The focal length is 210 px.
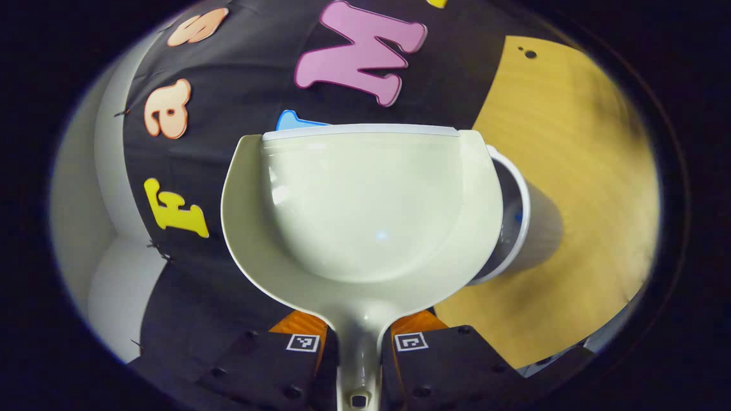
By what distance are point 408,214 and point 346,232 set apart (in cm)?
4.3

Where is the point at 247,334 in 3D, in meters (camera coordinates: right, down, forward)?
(-0.051, 0.064, 0.062)

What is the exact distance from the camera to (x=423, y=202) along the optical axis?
0.134m

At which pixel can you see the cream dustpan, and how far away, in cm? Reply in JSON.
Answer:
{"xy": [362, 203], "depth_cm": 13.3}

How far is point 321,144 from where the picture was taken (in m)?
0.134

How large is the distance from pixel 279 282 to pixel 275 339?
0.044m

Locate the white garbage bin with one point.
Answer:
[514,217]

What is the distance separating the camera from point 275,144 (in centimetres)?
13.4

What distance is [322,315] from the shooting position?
0.299 ft

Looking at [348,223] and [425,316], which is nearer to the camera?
[425,316]

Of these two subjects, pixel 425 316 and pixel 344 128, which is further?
pixel 344 128

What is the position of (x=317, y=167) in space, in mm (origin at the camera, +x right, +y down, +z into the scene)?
(-32, -29, 134)

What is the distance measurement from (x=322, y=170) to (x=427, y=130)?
0.083 meters

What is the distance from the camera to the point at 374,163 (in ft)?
0.442

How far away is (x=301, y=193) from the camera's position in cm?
13.3

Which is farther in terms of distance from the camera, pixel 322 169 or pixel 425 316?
pixel 322 169

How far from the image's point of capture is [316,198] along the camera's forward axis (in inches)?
5.21

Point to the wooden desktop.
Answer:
(572, 171)

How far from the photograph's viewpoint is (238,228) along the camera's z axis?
0.349ft

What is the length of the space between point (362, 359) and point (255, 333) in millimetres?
55
